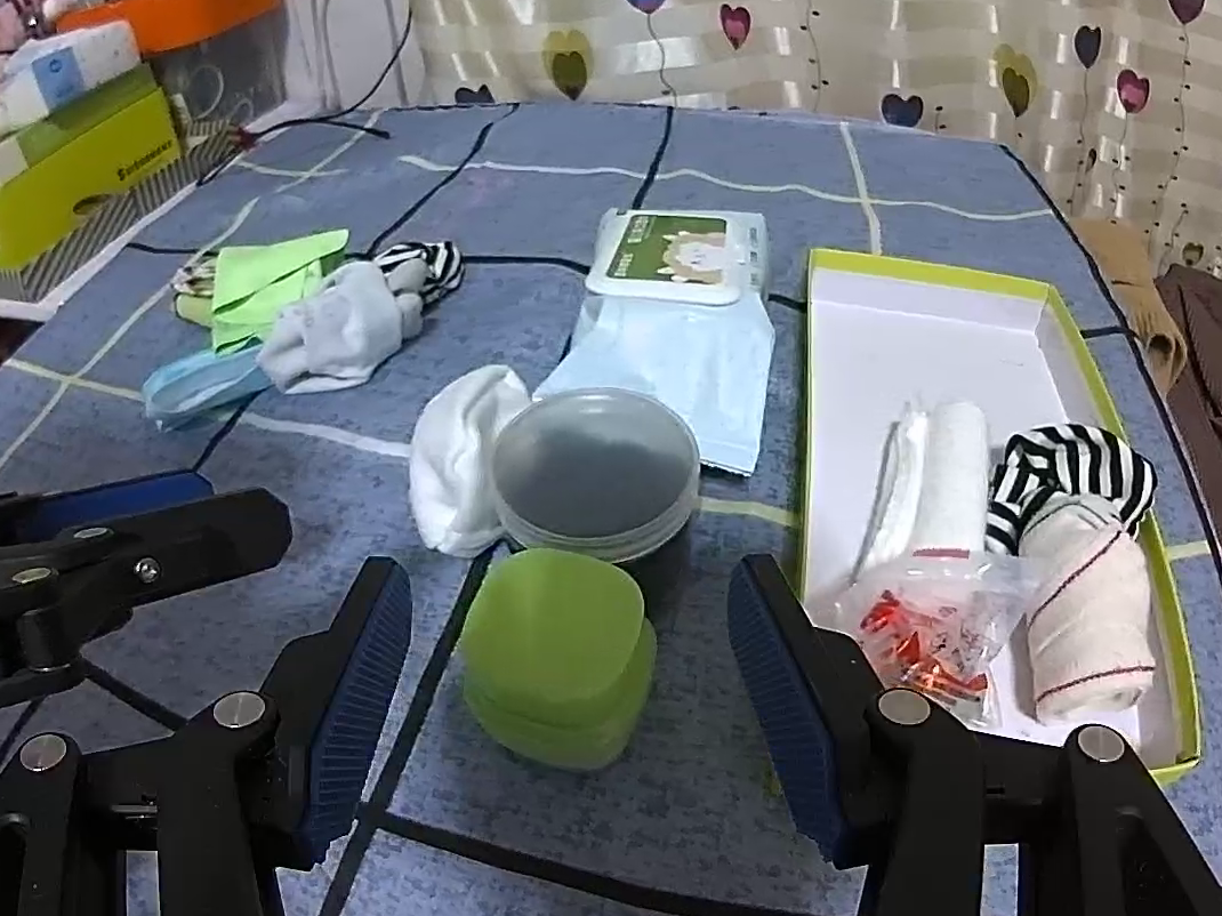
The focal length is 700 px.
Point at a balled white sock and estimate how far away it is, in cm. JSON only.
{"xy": [463, 457], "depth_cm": 23.3}
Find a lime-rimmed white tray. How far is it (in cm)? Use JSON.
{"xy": [931, 321], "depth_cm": 36.3}
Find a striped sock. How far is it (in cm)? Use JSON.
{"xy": [1070, 475], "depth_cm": 22.7}
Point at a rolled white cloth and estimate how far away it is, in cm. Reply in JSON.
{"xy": [1085, 629], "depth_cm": 17.2}
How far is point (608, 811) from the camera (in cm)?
19.4
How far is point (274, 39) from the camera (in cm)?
80.5
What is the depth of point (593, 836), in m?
0.187
